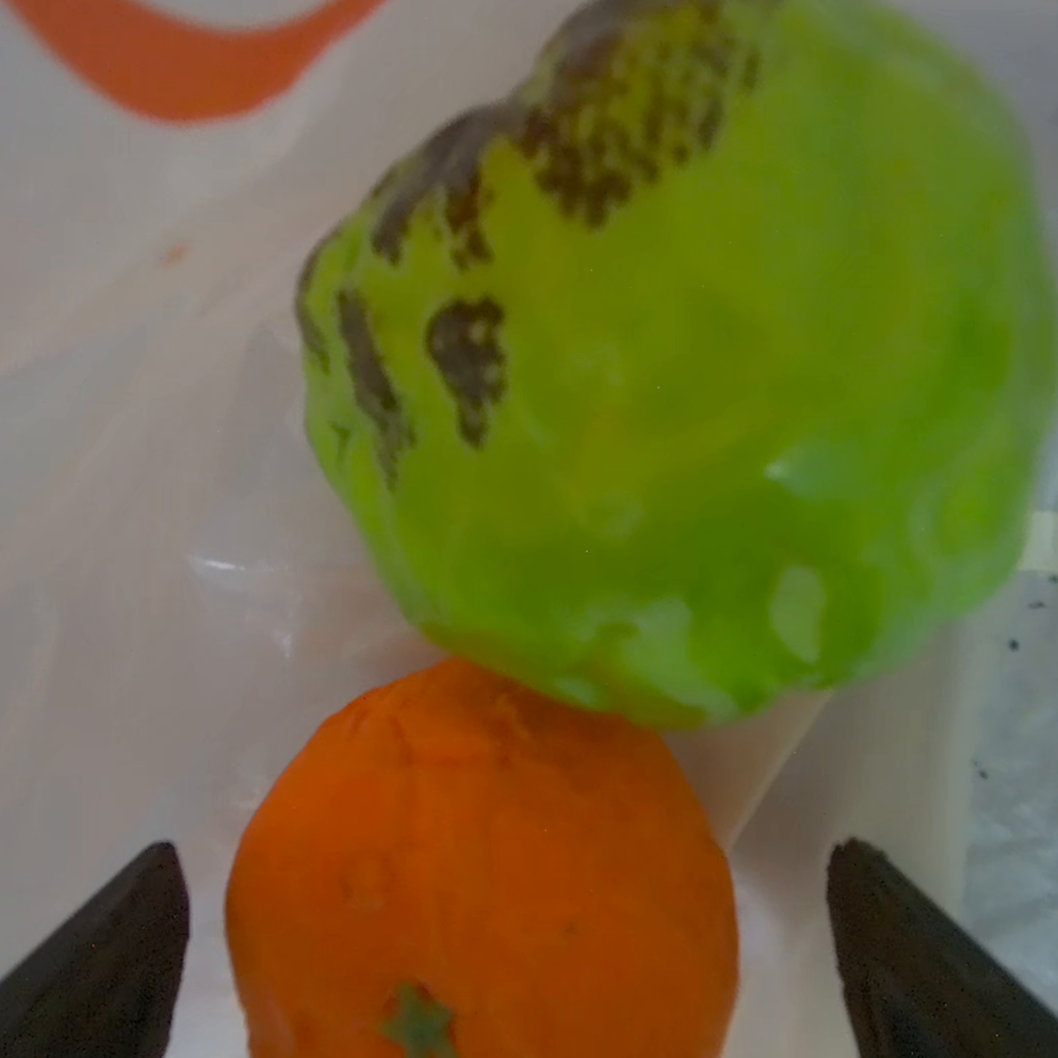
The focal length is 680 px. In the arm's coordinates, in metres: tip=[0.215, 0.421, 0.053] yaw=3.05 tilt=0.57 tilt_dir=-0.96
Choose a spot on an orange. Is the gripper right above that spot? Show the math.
Orange: pixel (486, 931)
Where the gripper would land: (510, 878)
Offset right in the image ≈ 0.005 m (measured parallel to the ground, though from here the point appears left of the landing spot)
Offset up in the image ≈ 0.005 m (measured parallel to the ground, though from here the point appears below the landing spot)
Image right, in the arm's axes = (cos(yaw), sin(yaw)) = (cos(3.05), sin(3.05)) = (-0.996, 0.091)
Image up, in the arm's axes = (-sin(yaw), cos(yaw)) = (-0.091, -0.996)
Move = offset right · image right + offset up · image up = 0.005 · (-0.996, 0.091) + 0.005 · (-0.091, -0.996) = (-0.005, -0.005) m
New position = tip + move = (0.215, 0.421) + (-0.005, -0.005) = (0.210, 0.416) m
Distance to move = √((-0.005)² + (-0.005)²) = 0.007 m
Lined up (within 0.02 m)? 0.007 < 0.02, so yes
